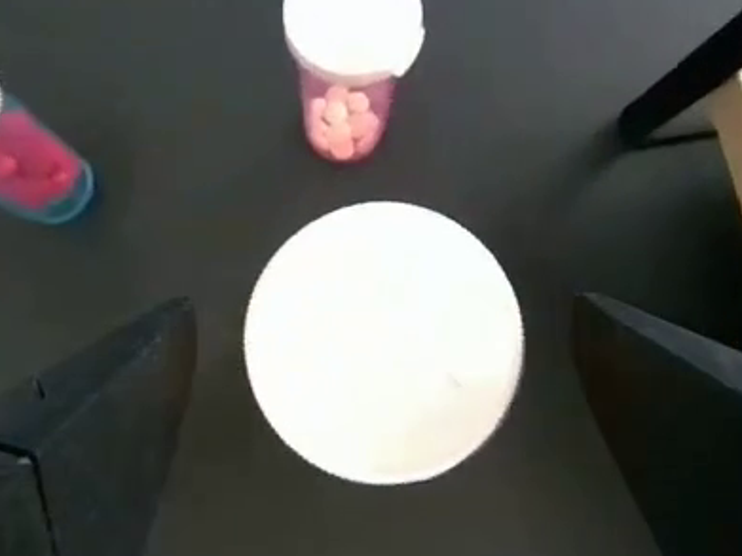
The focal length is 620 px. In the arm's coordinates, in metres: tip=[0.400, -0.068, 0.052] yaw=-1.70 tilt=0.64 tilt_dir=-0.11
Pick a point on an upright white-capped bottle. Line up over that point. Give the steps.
Upright white-capped bottle: at (382, 342)
Spot straight below the gripper: (399, 331)
Error right in the image ≈ -0.004 m
Error up in the image ≈ -0.002 m
Image right, in the arm's axes = (cos(yaw), sin(yaw)) = (cos(-1.70), sin(-1.70)) = (-0.129, -0.992)
Image up, in the arm's axes = (-sin(yaw), cos(yaw)) = (0.992, -0.129)
Move = error right * image right + error up * image up = -0.004 * (-0.129, -0.992) + (-0.002) * (0.992, -0.129) = (-0.001, 0.004) m
Goal = tip + move = (0.400, -0.068) + (-0.001, 0.004) = (0.399, -0.064) m
Distance to move = sqrt((-0.001)^2 + 0.004^2) = 0.004 m
Lined up to begin with (within 0.02 m)? 0.004 < 0.02, so yes
